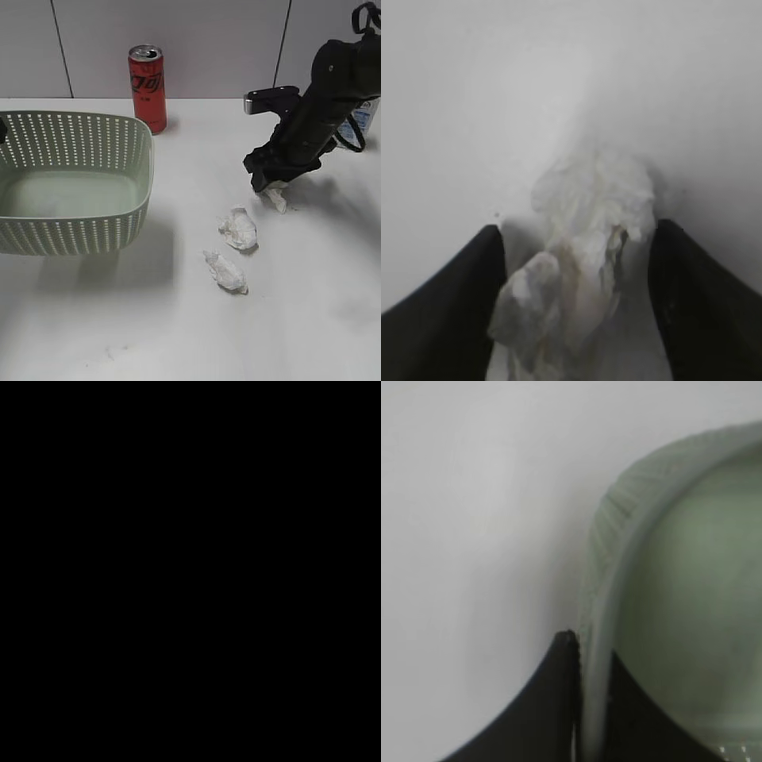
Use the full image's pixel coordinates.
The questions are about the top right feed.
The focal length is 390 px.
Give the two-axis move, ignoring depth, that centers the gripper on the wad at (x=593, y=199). 0.4 cm to the right / 2.2 cm up.
